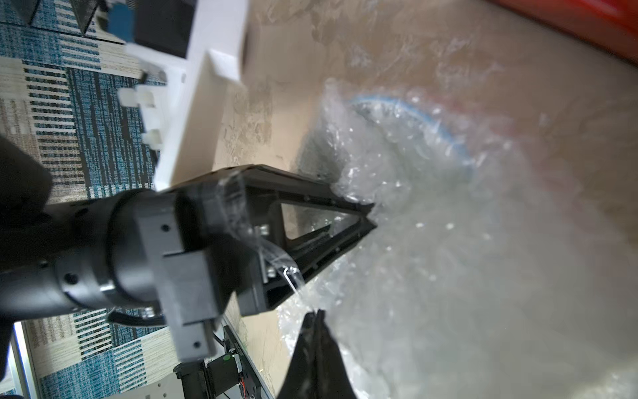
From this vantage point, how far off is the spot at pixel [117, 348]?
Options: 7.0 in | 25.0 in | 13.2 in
25.0 in
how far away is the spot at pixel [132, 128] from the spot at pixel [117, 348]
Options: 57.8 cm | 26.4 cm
57.8 cm
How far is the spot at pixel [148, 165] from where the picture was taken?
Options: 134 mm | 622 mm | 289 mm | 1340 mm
622 mm
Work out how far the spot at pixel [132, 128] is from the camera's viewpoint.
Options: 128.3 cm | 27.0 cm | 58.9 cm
58.9 cm
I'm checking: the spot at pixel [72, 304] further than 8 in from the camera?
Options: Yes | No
No
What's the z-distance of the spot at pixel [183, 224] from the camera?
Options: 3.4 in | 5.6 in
3.4 in
